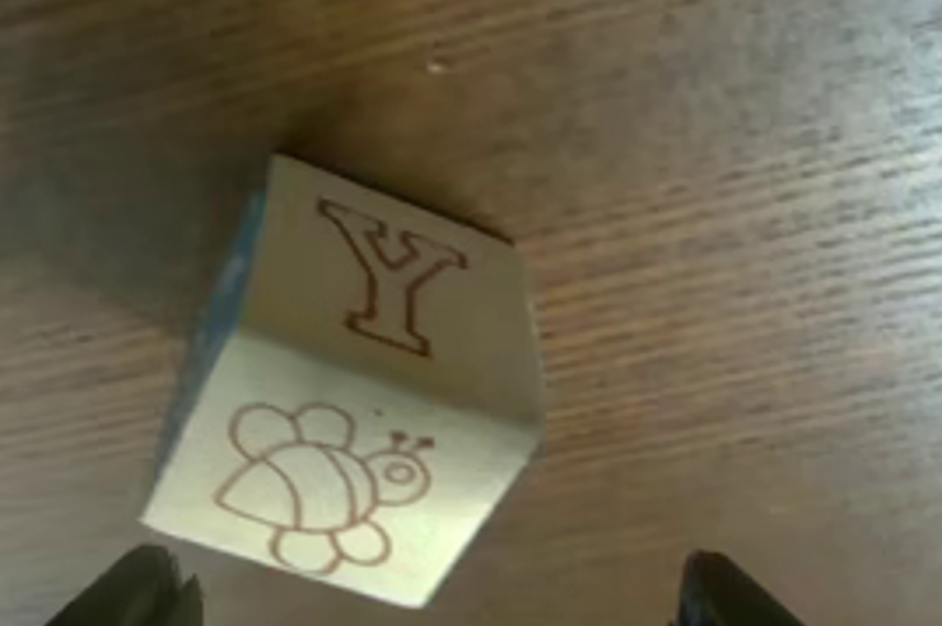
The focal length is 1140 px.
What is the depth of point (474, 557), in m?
0.160
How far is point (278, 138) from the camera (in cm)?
12.5
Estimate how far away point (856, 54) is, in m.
0.121
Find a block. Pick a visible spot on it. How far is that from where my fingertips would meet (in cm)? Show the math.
Where the fingertips would meet: at (421, 608), depth ≈ 9.5 cm
Block: at (348, 389), depth ≈ 10.4 cm
Ahead = object depth - fingertip depth = 10.4 - 9.5 = 0.9 cm
Right of the fingertips ≈ -0.7 cm
Down from the fingertips ≈ -1.7 cm
Straight-line distance = √(ahead² + right² + down²) = √(0.9² + (-0.7)² + (-1.7)²) = 2.0 cm
